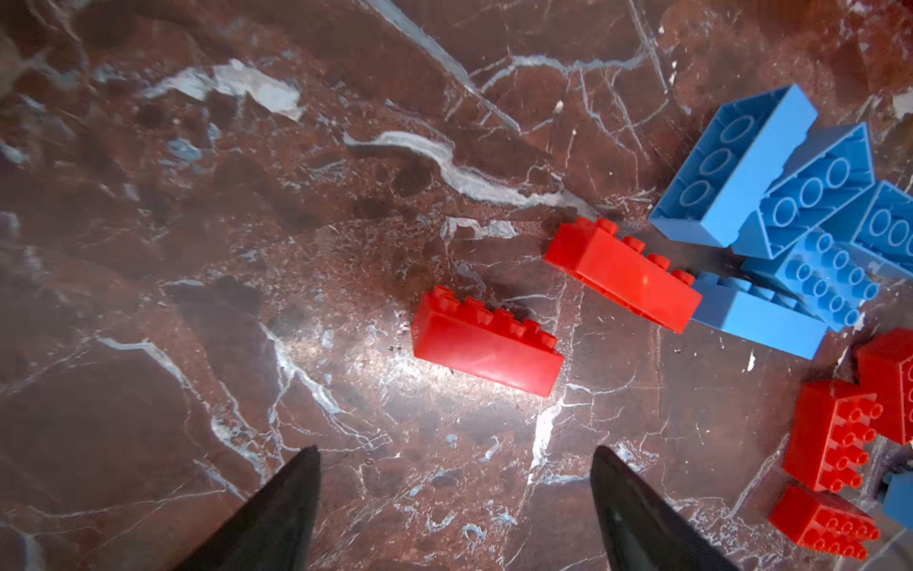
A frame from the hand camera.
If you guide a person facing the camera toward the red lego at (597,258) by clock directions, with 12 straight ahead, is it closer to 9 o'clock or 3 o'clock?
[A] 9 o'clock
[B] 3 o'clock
[A] 9 o'clock
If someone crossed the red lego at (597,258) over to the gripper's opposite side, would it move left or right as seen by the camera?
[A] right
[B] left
[B] left
